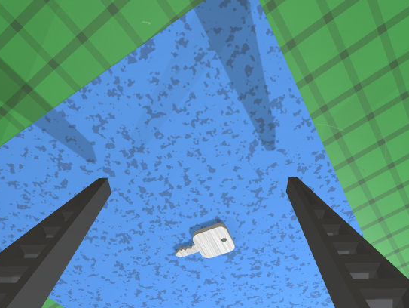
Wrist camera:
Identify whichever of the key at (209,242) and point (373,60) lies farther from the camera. the key at (209,242)
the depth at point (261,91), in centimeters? 12.2 cm
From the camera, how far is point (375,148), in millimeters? 137 mm
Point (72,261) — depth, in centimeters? 18.3 cm
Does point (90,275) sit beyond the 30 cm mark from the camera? no
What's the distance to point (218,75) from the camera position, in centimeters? 11.9 cm
